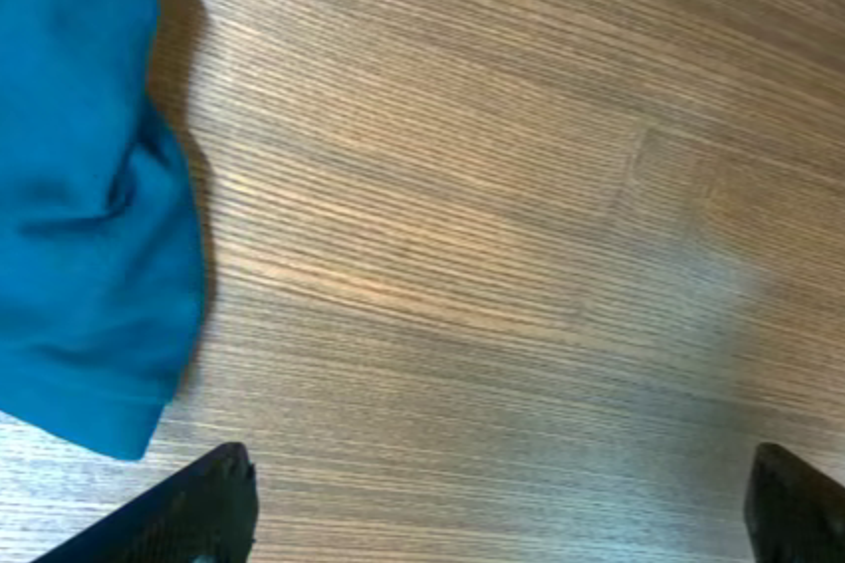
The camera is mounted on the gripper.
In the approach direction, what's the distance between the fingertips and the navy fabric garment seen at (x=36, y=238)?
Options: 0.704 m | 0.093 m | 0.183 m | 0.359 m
0.093 m
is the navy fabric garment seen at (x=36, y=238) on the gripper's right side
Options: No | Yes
No
